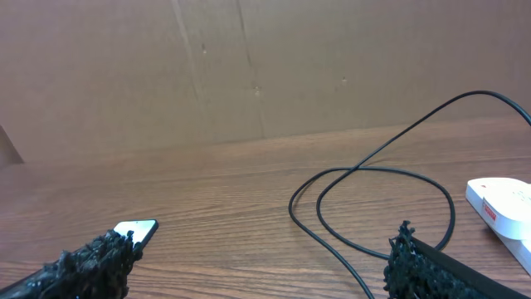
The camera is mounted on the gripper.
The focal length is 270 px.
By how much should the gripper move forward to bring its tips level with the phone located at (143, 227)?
roughly 10.2 inches
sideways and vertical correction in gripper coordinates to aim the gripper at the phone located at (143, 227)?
left: 7.5 inches and down: 8.6 inches
